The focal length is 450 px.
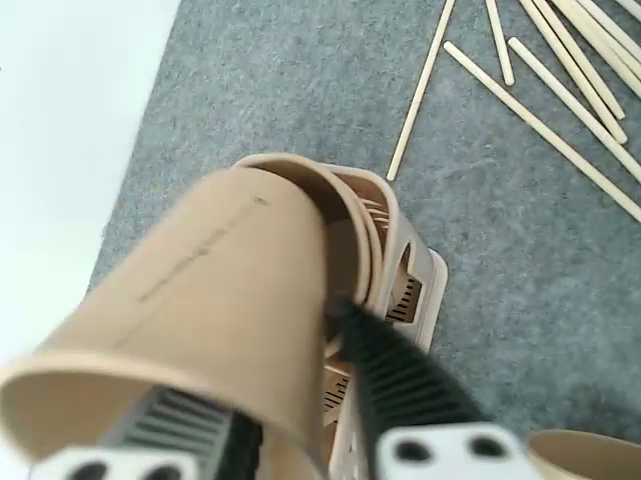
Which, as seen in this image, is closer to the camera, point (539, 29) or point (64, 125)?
point (539, 29)

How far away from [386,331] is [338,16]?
29.7cm

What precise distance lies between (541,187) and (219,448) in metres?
0.254

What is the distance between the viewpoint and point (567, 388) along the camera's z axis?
0.834 feet

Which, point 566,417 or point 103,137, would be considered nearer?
point 566,417

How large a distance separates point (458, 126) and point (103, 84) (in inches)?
12.55

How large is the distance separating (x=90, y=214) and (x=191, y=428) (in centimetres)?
36.9

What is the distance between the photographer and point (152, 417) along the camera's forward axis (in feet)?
0.277

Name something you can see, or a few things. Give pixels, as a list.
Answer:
- half-hidden basket [413, 285]

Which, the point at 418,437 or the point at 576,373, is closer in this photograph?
the point at 418,437

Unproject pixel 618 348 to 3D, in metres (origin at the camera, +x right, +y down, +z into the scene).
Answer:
(0.164, 0.058, 0.248)

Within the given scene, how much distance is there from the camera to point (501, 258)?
275mm

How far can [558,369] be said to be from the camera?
0.257m

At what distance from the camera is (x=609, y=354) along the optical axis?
250 millimetres

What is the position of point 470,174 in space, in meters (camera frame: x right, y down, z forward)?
(0.096, -0.043, 0.288)

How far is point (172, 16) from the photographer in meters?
0.401

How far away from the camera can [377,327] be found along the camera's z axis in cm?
11.1

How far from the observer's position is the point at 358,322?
0.114m
